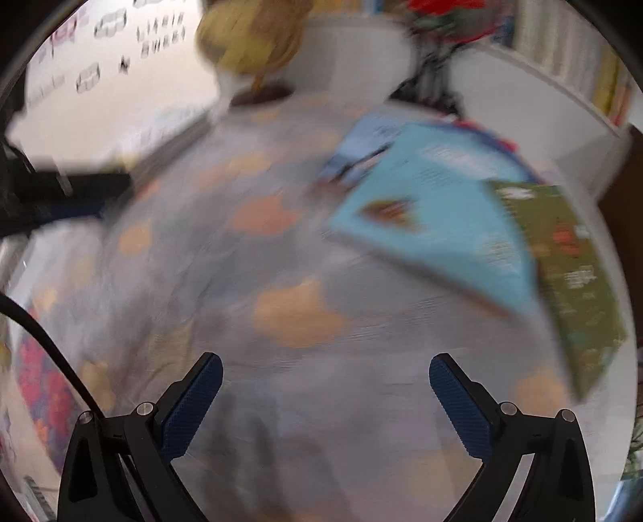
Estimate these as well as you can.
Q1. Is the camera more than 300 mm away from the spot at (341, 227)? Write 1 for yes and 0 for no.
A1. 0

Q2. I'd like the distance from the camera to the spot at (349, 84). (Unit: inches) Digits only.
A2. 15.8

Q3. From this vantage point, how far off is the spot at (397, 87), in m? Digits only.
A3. 0.368

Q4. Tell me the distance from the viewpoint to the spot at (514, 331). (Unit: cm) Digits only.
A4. 14.5

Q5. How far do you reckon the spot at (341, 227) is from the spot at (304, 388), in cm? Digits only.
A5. 11.6

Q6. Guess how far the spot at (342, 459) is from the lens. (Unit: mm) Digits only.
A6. 116

